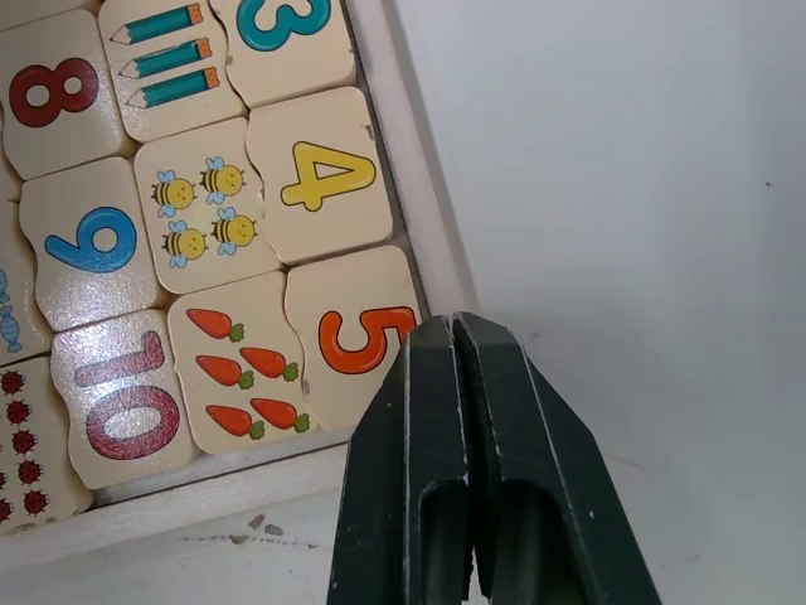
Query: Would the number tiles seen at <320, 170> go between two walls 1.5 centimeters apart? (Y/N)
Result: N
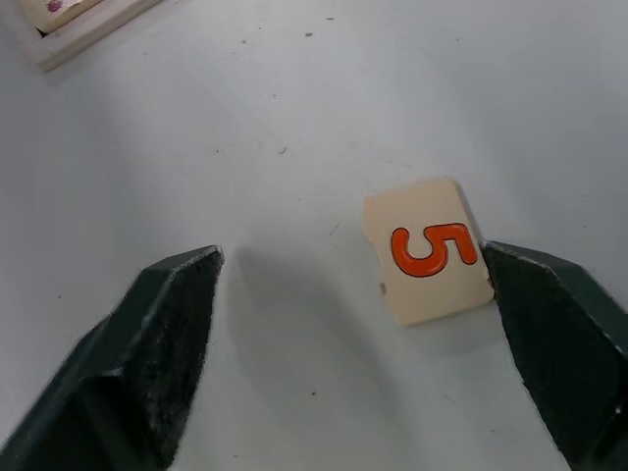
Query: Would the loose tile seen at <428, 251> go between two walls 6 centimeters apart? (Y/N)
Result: Y
